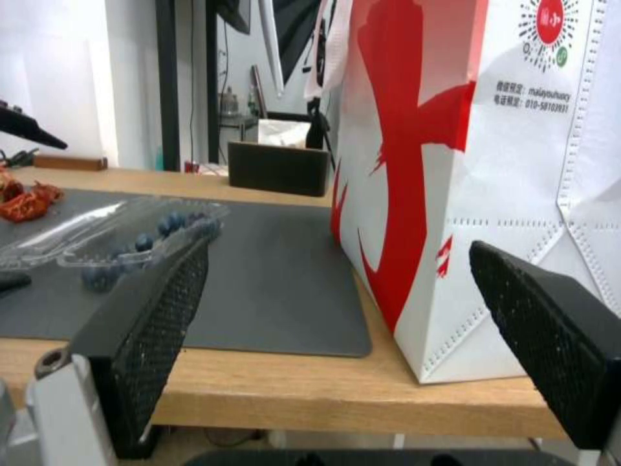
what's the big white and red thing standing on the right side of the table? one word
Bag
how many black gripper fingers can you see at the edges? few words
two gripper fingers
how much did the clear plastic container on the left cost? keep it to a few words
can't tell from the photo
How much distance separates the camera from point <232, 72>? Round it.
261 centimeters.
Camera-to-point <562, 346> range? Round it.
8 centimeters.
